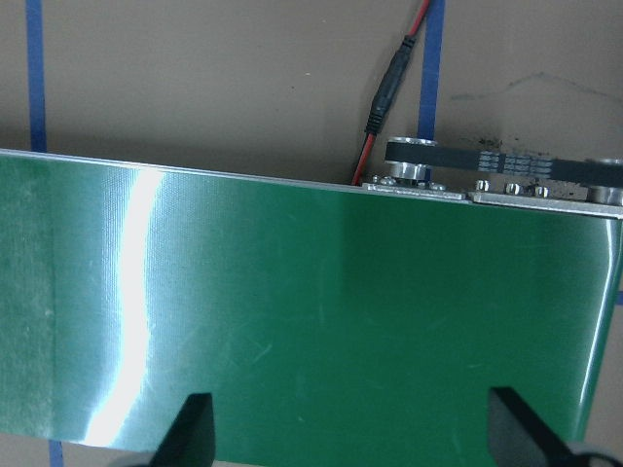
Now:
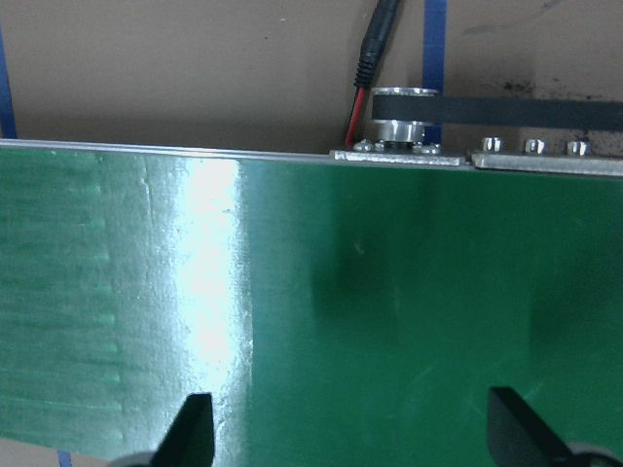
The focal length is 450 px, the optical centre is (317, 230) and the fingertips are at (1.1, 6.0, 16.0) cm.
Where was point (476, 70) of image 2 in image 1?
[458, 127]
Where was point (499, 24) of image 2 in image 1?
[477, 94]
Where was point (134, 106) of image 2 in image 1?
[165, 134]
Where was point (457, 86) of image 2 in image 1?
[442, 138]
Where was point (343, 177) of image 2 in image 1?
[370, 204]
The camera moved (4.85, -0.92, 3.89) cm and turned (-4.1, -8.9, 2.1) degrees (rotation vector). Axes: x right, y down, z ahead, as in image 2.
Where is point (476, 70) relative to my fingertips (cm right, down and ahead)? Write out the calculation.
Match in image 1: (458, 127)
Lens distortion: small
Without the rotation = (458, 127) rotated by (4.1, 8.9, -2.1) degrees = (538, 78)
Parallax in x = 538 - 476 = 62 px
Pixels from centre = 538 - 317 = 221 px
Depth = (focal length · move right - pixels from centre · move ahead) / parallax = (450 · 4.85 - 221 · 3.89) / 62 = (2182.5 - 859.69) / 62 = 1322.81 / 62 = 21.3 cm
Right of the camera = (x - centre x) · depth / focal length = (476 - 317) · 21.3 / 450 = 7.5 cm
Down from the camera = (y - centre y) · depth / focal length = (70 - 230) · 21.3 / 450 = -7.6 cm
From the fingertips = (right, down, depth) - fingertips = (7.5, -7.6, 21.3) - (1.1, 6.0, 16.0) = (6.4, -13.6, 5.3) cm
Is that point where the fingertips would close? no
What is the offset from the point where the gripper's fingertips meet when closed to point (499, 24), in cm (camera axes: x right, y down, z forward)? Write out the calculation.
Match in image 1: (477, 94)
Lens distortion: small
Without the rotation = (477, 94) rotated by (4.1, 8.9, -2.1) degrees = (560, 39)
Parallax in x = 560 - 499 = 61 px
Pixels from centre = 560 - 317 = 243 px
Depth = (focal length · move right - pixels from centre · move ahead) / parallax = (450 · 4.85 - 243 · 3.89) / 61 = (2182.5 - 945.27) / 61 = 1237.23 / 61 = 20.3 cm
Right of the camera = (x - centre x) · depth / focal length = (499 - 317) · 20.3 / 450 = 8.2 cm
Down from the camera = (y - centre y) · depth / focal length = (24 - 230) · 20.3 / 450 = -9.3 cm
From the fingertips = (right, down, depth) - fingertips = (8.2, -9.3, 20.3) - (1.1, 6.0, 16.0) = (7.1, -15.3, 4.3) cm
Is that point where the fingertips would close? no
